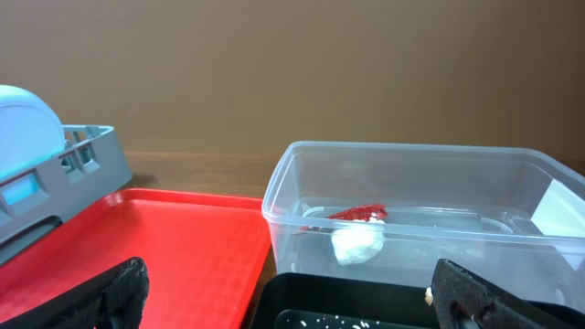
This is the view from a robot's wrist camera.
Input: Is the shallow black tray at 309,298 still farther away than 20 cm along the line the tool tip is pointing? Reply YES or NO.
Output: NO
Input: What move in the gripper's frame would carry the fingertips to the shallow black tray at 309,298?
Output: right: 1.8 cm / down: 16.7 cm / forward: 13.5 cm
